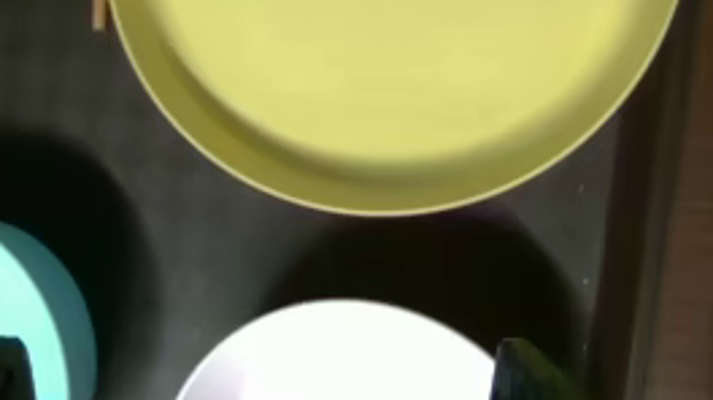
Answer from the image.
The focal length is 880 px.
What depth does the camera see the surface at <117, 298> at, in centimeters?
31.6
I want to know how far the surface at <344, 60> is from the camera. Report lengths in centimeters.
29.4
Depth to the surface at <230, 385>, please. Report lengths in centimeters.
28.5
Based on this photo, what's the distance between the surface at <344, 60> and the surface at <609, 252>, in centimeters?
10.3
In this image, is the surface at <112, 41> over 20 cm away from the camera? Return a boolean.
True
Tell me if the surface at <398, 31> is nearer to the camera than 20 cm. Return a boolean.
False
